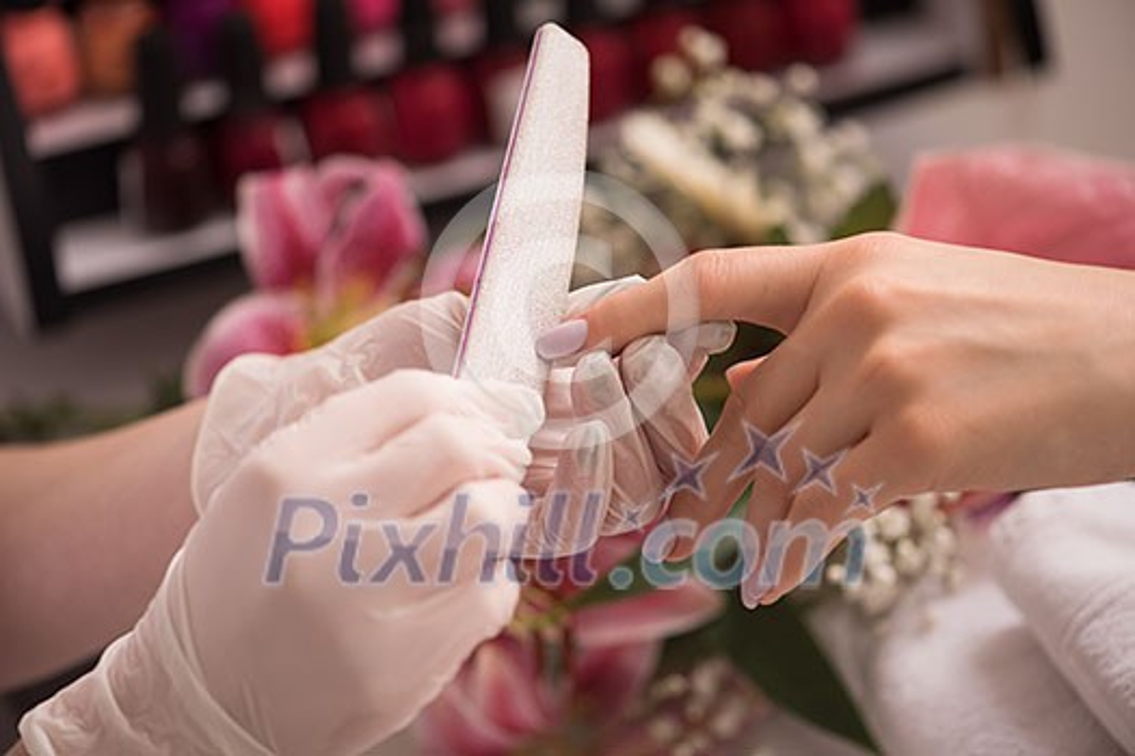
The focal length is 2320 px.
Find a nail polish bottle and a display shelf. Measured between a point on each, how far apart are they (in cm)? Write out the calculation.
Nail polish bottle: at (165, 145), depth ≈ 98.2 cm
Display shelf: at (461, 35), depth ≈ 104.6 cm
Gap in the image plane ≈ 13.4 cm
Depth gap = 104.6 − 98.2 = 6.4 cm
Straight-line distance = √(gap in the image plane² + depth gap²) = √(13.4² + 6.4²) = 14.8 cm
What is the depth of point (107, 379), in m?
1.061
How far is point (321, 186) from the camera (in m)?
0.832
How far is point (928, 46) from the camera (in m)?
1.123
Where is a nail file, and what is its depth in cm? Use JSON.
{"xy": [532, 219], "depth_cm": 58.6}
